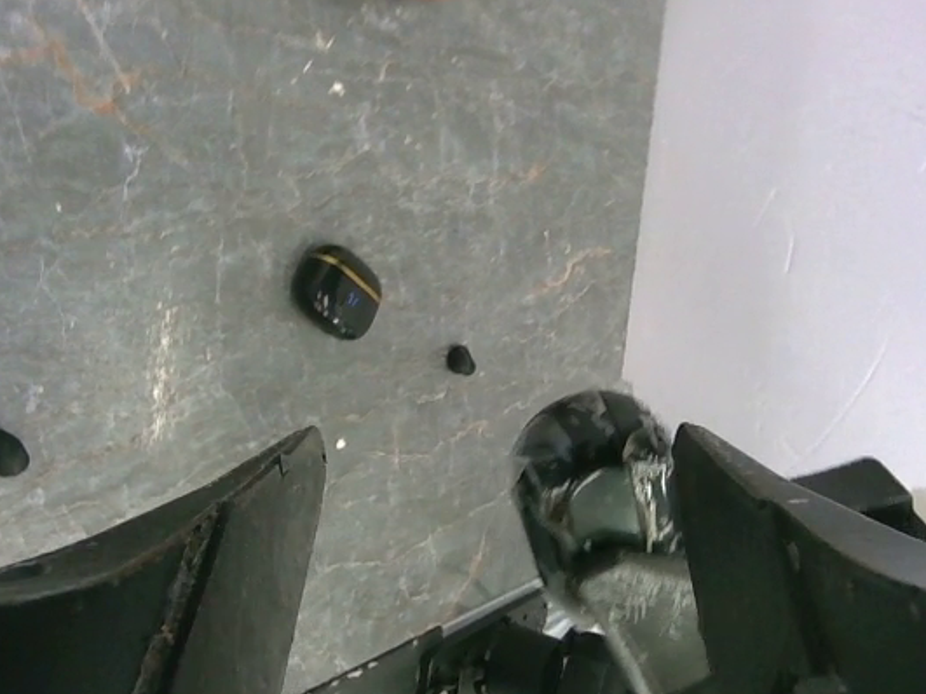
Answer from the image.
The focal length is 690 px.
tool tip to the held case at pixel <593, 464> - 2.1 cm
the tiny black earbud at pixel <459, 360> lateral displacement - 3.2 cm to the left
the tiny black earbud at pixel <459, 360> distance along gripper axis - 23.5 cm
